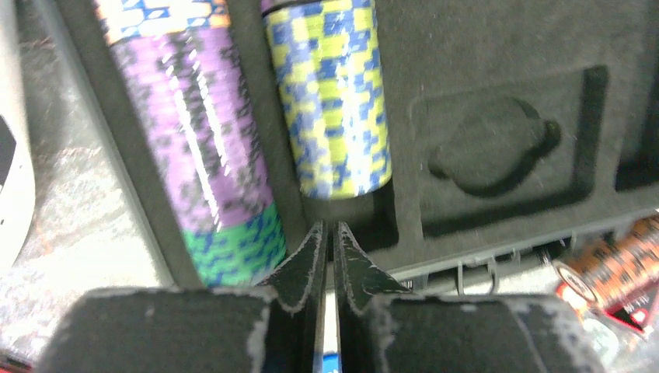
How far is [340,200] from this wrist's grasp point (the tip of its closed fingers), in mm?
21

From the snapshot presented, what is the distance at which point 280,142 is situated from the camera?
13.3cm

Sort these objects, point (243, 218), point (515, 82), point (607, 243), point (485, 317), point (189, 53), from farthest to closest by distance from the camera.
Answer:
point (607, 243) > point (515, 82) > point (243, 218) > point (189, 53) > point (485, 317)

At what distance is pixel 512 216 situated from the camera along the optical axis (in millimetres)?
169

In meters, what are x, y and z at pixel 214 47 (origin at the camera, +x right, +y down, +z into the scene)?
(-0.039, -0.045, 0.108)

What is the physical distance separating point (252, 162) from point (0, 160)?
138 millimetres

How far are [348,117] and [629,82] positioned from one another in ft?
0.440

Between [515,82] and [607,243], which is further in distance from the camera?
[607,243]

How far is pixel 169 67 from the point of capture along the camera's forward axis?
0.103m

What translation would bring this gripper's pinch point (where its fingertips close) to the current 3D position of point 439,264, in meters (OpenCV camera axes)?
(0.054, 0.020, 0.018)

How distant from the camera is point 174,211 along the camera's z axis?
0.129 metres

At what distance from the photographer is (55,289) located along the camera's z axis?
0.635ft

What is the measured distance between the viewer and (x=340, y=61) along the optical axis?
0.110 metres

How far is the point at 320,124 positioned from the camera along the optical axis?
0.118 meters

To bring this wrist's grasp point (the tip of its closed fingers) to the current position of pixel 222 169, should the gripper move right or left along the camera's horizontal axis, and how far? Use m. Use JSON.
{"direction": "left", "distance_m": 0.037}

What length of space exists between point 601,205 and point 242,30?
0.190 metres

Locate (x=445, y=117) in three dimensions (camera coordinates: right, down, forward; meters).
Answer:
(0.051, -0.032, 0.153)

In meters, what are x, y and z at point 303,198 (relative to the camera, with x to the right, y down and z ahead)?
(-0.014, 0.005, 0.146)

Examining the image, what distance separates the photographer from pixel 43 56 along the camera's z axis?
153 mm

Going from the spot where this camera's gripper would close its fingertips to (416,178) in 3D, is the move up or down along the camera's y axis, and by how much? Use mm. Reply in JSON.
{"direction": "up", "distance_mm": 23}

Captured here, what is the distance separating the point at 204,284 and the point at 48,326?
131 millimetres

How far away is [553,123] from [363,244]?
0.370 ft

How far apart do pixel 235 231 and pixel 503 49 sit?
0.128 meters

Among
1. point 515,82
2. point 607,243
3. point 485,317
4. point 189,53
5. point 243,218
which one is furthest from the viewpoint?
point 607,243

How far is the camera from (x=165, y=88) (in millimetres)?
105

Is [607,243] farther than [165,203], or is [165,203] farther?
[607,243]

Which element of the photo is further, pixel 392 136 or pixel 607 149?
pixel 607 149
